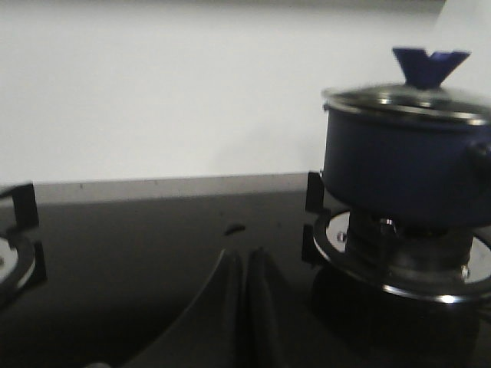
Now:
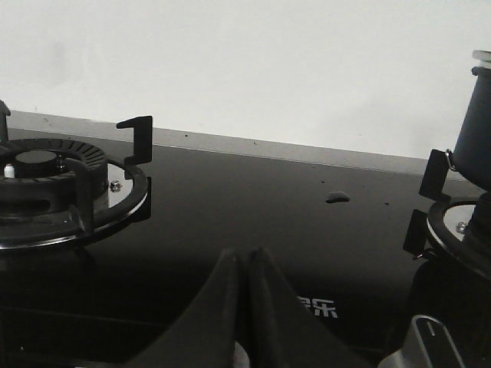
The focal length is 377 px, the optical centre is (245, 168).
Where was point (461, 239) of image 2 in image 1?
[341, 249]
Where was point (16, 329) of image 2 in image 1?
out of view
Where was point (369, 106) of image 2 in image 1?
[258, 132]
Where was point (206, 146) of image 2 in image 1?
[103, 195]
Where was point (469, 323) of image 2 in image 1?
[348, 330]
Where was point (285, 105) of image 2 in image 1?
[180, 141]
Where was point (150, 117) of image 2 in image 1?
[30, 185]
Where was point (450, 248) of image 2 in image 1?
[333, 259]
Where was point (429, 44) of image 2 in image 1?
[298, 72]
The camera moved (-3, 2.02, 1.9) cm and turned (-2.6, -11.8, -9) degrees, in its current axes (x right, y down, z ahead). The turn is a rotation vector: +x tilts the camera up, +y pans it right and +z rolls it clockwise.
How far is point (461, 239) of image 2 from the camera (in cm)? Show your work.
Same point in image 1: (341, 249)
Lens distortion: small
With the camera's turn undone = (341, 249) rotated by (2.6, 11.8, 9) degrees = (414, 258)
Parallax in x = 414 - 461 = -47 px
Pixels from centre = 414 - 245 = 169 px
Depth = (focal length * move right - pixels from centre * move ahead) / parallax = (377 * (-3) - 169 * 1.9) / (-47) = (-1131 - 321.1) / (-47) = -1452.1 / (-47) = 30.9 cm
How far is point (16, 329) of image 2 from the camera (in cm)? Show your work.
Same point in image 1: out of view, so can't triangulate
Depth by eye: about 20.1 cm
